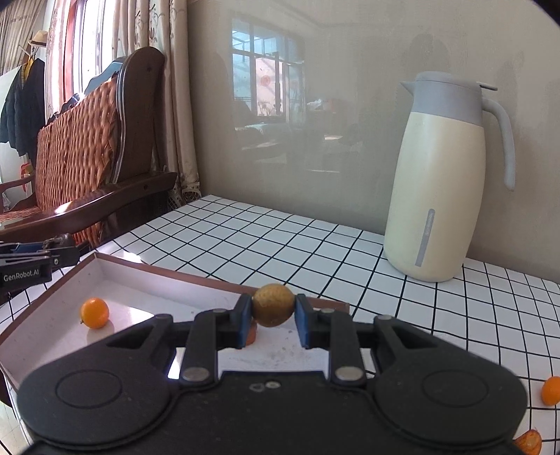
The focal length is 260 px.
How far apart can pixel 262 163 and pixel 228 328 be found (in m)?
0.486

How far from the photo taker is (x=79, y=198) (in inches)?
17.51

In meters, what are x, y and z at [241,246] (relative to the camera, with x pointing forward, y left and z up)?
(0.402, 0.050, -0.013)

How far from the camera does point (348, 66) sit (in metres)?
0.363

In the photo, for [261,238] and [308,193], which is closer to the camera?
[261,238]

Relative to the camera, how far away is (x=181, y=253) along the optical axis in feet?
1.261

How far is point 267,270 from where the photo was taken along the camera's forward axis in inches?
13.69

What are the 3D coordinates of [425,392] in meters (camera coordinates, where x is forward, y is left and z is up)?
(0.045, -0.035, -0.036)

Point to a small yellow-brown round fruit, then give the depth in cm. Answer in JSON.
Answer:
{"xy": [273, 305], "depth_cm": 13.1}

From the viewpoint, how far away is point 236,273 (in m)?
0.340

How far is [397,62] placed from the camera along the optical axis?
317mm

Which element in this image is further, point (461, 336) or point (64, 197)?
point (64, 197)

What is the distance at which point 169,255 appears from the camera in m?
0.379

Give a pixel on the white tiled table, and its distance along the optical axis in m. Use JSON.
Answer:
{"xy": [280, 245], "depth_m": 0.403}

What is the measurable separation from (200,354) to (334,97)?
1.493 ft

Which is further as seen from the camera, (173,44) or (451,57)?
(173,44)

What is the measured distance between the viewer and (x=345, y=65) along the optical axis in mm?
365

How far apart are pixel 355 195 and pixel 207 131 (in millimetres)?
384

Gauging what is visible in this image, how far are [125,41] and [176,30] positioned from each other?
8.57 inches
